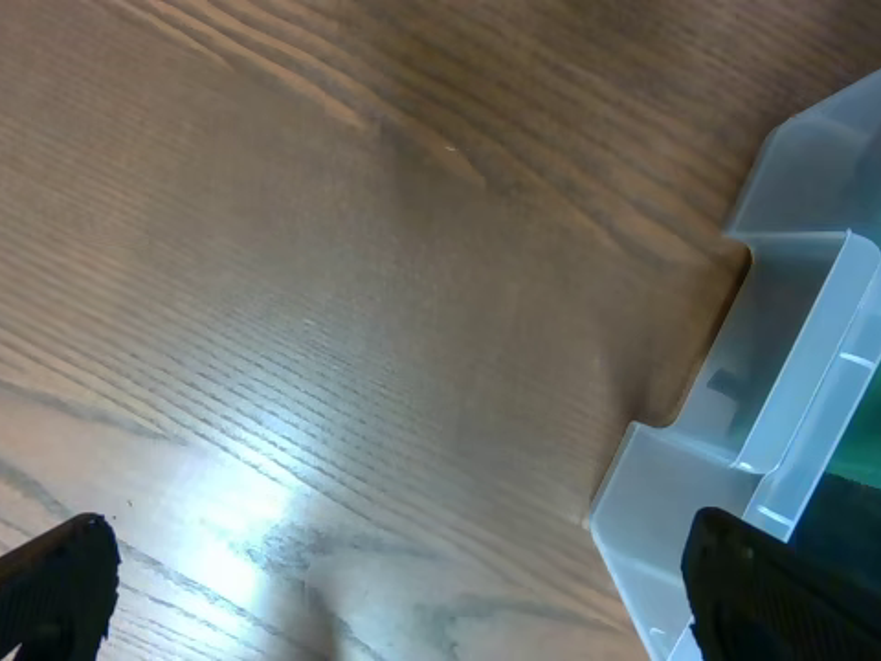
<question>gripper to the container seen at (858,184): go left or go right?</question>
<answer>right</answer>
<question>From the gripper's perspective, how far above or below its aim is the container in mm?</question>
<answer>up: 23 mm</answer>
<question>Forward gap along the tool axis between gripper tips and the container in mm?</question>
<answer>159 mm</answer>
